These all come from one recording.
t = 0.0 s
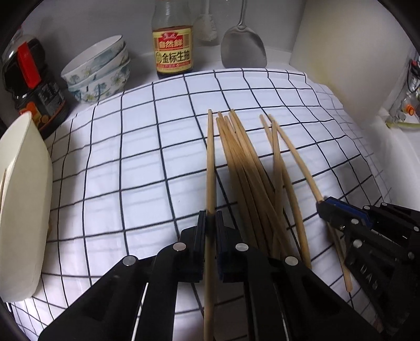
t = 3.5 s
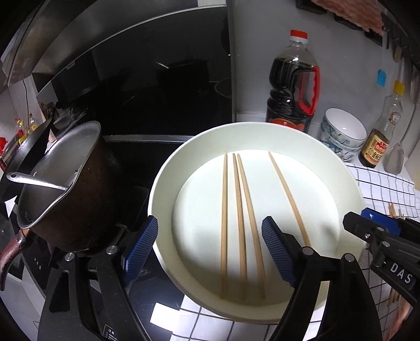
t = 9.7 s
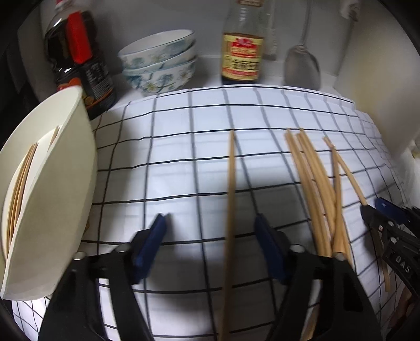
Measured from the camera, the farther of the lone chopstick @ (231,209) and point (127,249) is the lone chopstick @ (231,209).
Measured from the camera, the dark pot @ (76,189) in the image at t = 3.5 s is eleven centimetres away.
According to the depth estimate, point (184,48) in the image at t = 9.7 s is sixteen centimetres from the camera.
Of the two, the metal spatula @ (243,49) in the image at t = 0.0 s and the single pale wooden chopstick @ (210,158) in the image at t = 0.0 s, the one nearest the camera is the single pale wooden chopstick.
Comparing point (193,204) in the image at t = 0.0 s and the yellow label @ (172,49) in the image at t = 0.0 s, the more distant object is the yellow label @ (172,49) in the image at t = 0.0 s.
